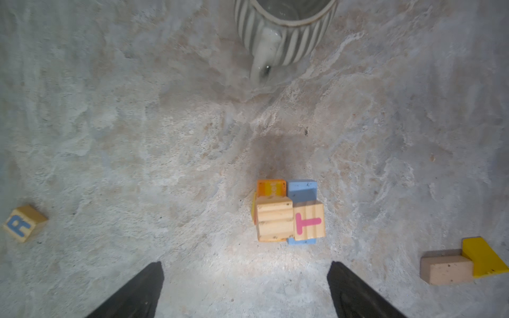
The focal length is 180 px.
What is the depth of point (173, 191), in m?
0.23
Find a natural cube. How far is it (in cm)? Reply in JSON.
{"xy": [308, 211], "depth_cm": 16.4}
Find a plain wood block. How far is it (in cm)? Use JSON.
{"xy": [444, 269], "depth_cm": 24.2}
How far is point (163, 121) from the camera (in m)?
0.22
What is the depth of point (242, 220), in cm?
24.0
